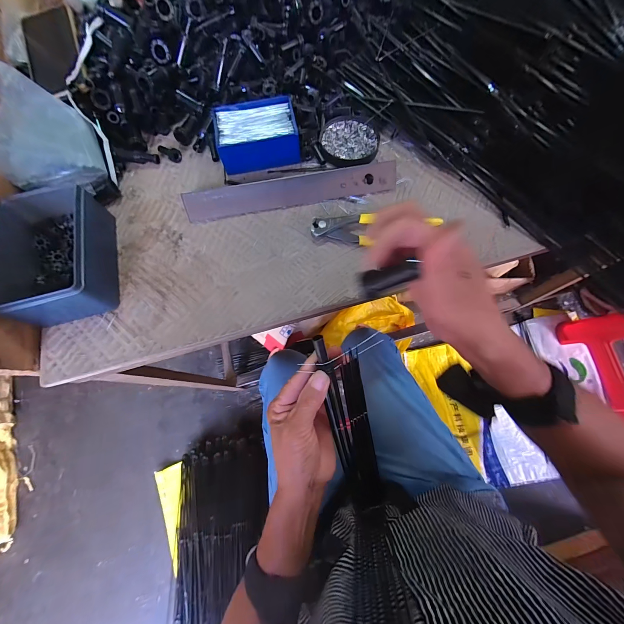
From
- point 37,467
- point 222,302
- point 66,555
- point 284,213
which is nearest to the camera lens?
point 222,302

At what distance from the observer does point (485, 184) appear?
37.4 cm

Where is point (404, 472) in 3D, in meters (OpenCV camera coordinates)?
(0.143, 0.248, 0.421)

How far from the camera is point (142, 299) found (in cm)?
34.4

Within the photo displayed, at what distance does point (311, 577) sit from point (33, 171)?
573 millimetres

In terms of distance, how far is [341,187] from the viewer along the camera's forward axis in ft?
1.218

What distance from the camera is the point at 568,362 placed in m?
1.091

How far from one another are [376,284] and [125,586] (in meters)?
1.291

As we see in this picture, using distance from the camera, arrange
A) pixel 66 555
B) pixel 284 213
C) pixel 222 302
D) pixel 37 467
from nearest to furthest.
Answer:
1. pixel 222 302
2. pixel 284 213
3. pixel 66 555
4. pixel 37 467

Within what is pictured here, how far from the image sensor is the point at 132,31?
15.96 inches

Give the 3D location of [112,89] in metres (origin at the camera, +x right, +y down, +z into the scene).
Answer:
(-0.286, -0.320, 0.392)

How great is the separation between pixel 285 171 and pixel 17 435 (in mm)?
1411

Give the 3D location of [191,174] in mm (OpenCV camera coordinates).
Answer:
(-179, -205, 406)

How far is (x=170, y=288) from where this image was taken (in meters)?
0.347

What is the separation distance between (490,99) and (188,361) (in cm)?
118.0

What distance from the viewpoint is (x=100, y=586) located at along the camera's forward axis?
2.862ft

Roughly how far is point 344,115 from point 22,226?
18.01 inches

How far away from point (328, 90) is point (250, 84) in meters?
0.118

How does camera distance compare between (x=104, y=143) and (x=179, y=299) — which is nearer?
(x=179, y=299)

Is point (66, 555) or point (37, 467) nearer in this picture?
point (66, 555)

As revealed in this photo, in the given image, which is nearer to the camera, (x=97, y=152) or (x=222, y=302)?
(x=222, y=302)

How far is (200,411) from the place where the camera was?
1.076 m

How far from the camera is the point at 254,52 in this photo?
40.5 centimetres
